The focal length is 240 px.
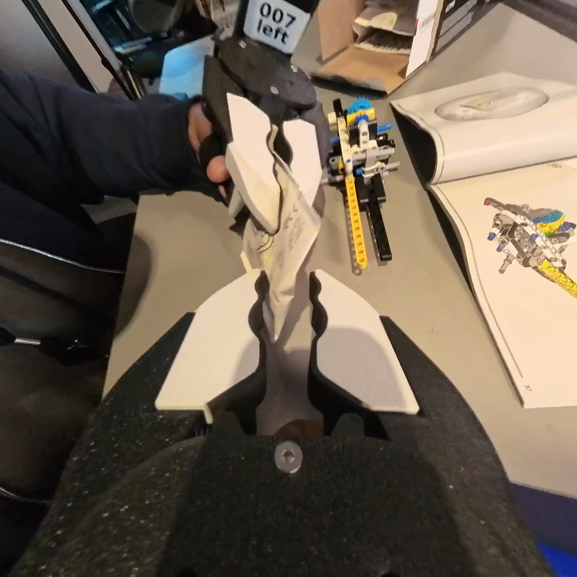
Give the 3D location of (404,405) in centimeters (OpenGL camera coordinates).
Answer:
(3.1, -3.1, -6.4)

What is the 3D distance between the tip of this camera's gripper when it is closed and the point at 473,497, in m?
0.12

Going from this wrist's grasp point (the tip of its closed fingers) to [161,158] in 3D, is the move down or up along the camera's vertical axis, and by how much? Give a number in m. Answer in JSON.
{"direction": "up", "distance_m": 0.140}

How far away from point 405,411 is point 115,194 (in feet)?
1.40

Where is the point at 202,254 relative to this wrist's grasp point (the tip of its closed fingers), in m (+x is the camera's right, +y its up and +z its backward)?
(-0.093, 0.028, -0.118)

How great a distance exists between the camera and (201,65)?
48.6 cm

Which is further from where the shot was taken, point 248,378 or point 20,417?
point 20,417

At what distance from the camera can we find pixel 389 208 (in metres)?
0.24

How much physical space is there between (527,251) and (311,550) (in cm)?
23.2

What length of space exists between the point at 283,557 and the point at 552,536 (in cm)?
18.1

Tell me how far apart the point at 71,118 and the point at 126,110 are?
6.6cm

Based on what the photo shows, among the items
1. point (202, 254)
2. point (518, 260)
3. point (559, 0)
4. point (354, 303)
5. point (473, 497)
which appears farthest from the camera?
point (559, 0)

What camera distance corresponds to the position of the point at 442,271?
19.8cm

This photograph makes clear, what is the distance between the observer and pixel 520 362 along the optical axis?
0.16 m

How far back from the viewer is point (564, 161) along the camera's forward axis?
8.11 inches

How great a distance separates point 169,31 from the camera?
0.44 m

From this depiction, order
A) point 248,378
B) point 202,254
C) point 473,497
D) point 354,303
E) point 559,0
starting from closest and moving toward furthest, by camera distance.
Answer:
point 473,497 < point 248,378 < point 354,303 < point 202,254 < point 559,0

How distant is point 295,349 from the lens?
0.640ft

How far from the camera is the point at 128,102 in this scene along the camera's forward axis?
28.2cm

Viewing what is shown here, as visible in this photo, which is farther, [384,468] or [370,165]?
[370,165]

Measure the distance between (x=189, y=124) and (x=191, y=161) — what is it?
0.118 feet

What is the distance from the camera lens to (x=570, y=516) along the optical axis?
0.13 metres

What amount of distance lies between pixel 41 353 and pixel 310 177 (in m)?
0.26

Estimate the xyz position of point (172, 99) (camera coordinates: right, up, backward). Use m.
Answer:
(-0.127, 0.207, -0.264)

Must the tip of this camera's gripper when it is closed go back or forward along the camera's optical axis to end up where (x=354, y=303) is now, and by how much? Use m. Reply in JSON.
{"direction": "back", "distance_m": 0.043}

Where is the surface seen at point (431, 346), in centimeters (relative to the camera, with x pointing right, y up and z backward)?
(10.3, -4.2, -17.5)

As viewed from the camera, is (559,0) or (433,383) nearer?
(433,383)
